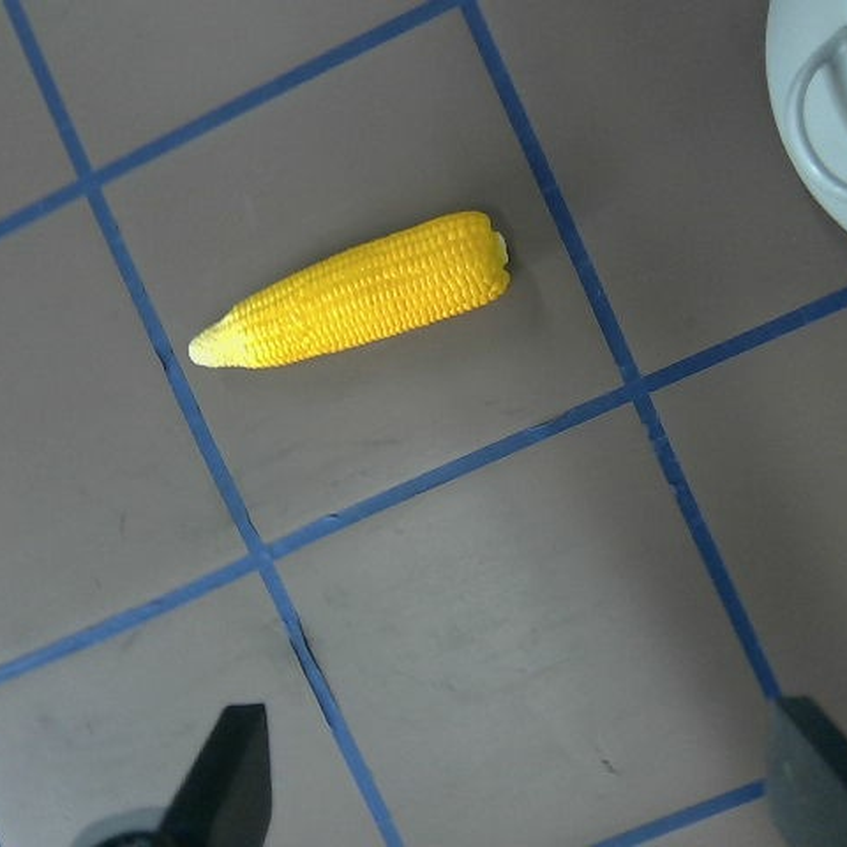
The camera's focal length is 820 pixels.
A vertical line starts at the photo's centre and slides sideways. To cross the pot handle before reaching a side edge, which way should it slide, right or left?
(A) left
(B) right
B
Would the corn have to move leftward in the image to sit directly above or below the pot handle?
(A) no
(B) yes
A
